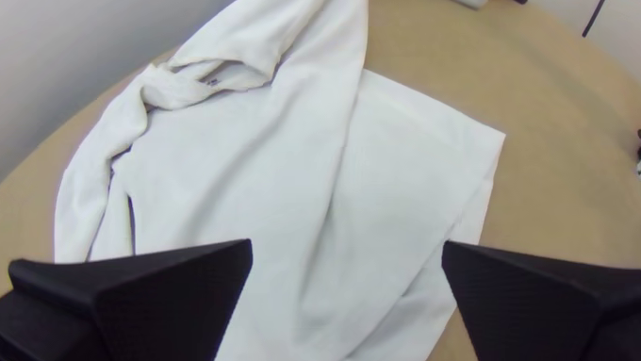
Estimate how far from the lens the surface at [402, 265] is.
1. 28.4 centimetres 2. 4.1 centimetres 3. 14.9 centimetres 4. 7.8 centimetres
1. 28.4 centimetres
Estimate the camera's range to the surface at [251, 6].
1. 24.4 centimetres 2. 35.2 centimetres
2. 35.2 centimetres
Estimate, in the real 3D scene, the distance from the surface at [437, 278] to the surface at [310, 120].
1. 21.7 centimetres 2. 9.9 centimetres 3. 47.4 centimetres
1. 21.7 centimetres
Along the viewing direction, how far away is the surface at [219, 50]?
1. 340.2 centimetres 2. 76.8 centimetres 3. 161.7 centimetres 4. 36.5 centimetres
4. 36.5 centimetres
